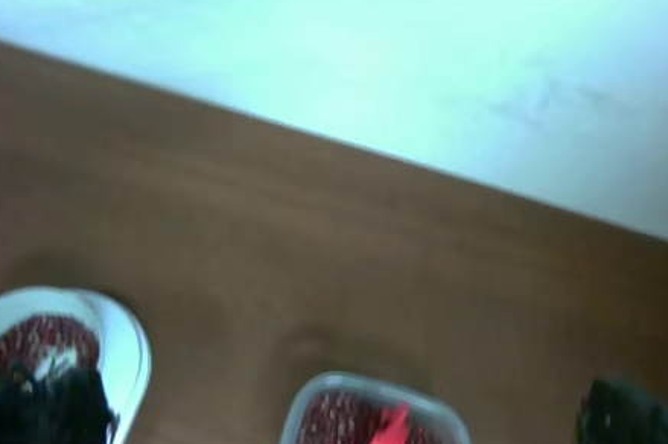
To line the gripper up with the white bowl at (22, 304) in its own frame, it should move 29 cm left and 18 cm down.
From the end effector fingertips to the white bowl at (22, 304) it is 45 cm.
